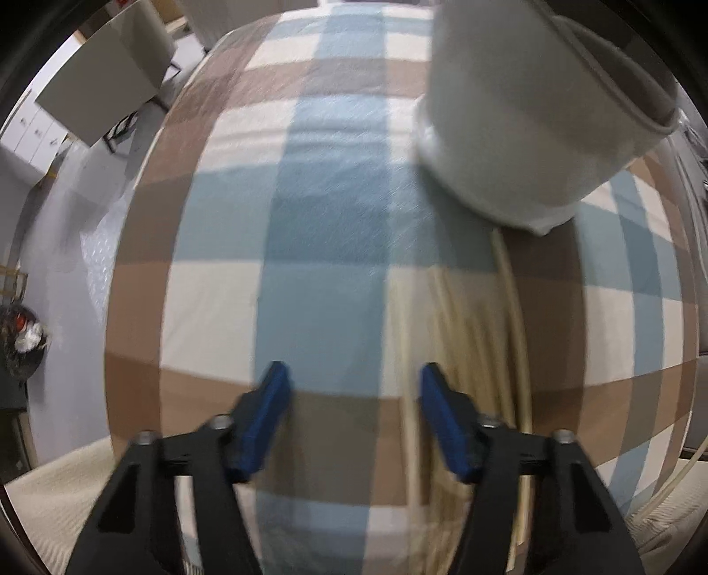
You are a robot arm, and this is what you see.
Looking at this photo, what's the depth of the loose chopsticks located at column 465, row 336? Tell me briefly.

4.7 inches or so.

Estimate the true distance between pixel column 402, row 193 and the loose chopsticks located at column 465, row 336. Tell me briefly.

I'd say 3.2 inches.

Pixel column 432, row 236: less than 2 inches from camera? Yes or no?

no

Looking at this photo, what's the depth of pixel column 176, row 416? Tell me briefly.

Approximately 4.8 inches.

